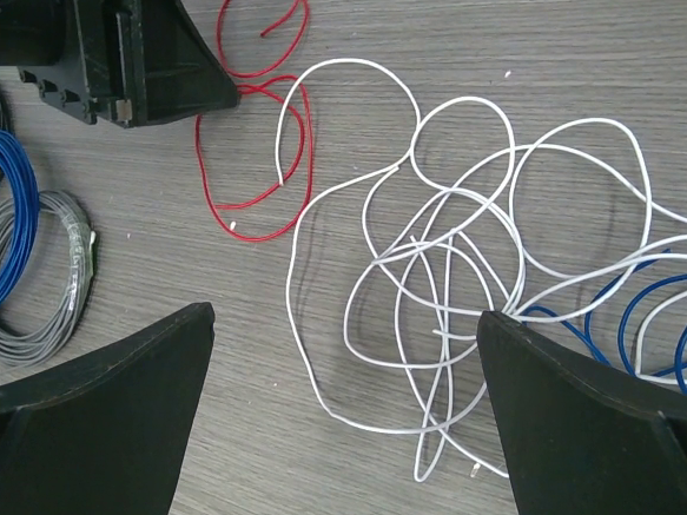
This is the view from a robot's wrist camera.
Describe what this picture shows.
Loose red, white and blue wires are spread over a grey wood-grain surface, with coiled blue and grey wires at the left and black gripper parts at the edges.
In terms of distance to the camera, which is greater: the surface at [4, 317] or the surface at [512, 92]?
surface at [4, 317]
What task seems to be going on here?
Handling or sorting wires
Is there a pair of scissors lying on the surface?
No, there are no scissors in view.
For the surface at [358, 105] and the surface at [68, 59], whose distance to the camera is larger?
surface at [358, 105]
